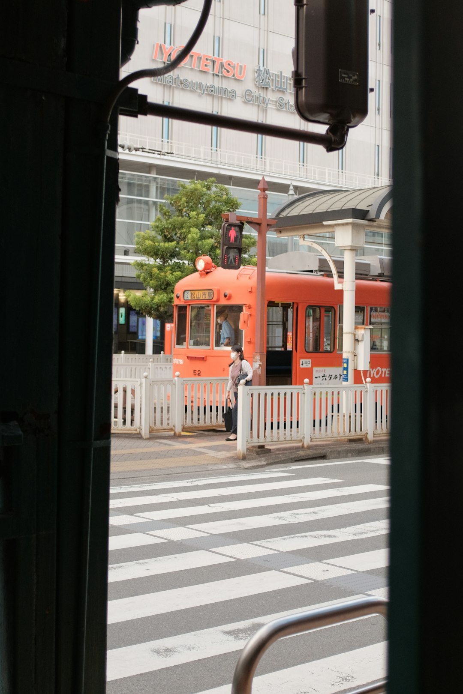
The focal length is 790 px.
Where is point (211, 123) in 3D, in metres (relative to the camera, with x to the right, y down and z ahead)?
(-0.07, -0.75, 2.64)

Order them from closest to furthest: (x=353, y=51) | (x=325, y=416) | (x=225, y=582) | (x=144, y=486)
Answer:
(x=353, y=51) → (x=225, y=582) → (x=144, y=486) → (x=325, y=416)

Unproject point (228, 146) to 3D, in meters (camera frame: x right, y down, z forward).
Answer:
(-0.17, -10.32, 40.84)

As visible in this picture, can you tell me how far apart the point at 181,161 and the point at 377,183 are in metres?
14.2

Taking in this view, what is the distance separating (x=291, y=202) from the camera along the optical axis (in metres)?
17.3

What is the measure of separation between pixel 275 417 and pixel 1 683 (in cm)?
1133

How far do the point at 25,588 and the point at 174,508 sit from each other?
713 centimetres

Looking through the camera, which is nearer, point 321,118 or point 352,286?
point 321,118

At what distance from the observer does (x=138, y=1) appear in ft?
8.84

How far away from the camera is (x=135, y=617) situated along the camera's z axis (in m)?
5.59

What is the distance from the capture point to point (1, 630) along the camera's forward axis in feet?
7.67

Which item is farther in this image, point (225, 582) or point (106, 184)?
point (225, 582)

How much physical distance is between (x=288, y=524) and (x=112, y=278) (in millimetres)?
6392

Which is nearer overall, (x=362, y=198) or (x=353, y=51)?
(x=353, y=51)

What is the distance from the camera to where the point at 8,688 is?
2316 millimetres

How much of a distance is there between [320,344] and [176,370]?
10.8ft

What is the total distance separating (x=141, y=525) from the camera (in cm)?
843

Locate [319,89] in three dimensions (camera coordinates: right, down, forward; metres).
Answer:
(0.26, -0.75, 2.31)

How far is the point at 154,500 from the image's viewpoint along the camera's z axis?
9.82 meters

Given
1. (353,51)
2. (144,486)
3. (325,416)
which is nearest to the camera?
(353,51)

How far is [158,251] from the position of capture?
26234 mm

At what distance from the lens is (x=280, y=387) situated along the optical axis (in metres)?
13.6

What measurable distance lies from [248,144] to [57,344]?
1593 inches
